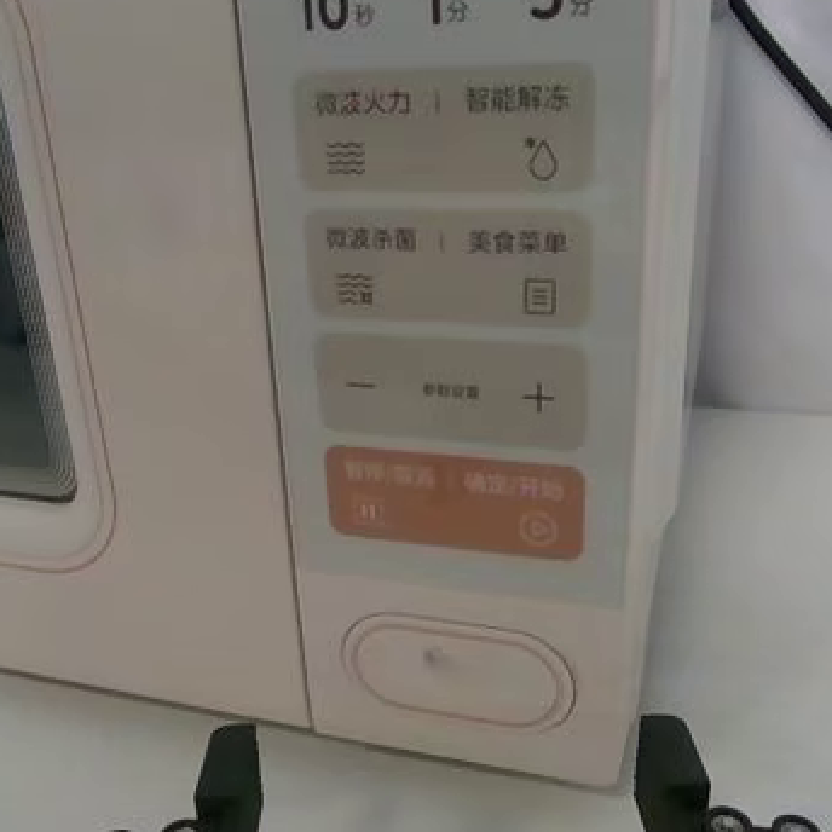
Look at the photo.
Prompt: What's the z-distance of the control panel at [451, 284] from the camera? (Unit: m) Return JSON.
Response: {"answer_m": 0.187}

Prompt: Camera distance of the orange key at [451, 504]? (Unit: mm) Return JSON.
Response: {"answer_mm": 207}

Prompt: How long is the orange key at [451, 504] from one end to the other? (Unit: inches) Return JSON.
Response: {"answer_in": 2.3}

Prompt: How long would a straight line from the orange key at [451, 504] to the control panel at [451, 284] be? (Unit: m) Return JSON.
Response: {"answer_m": 0.049}

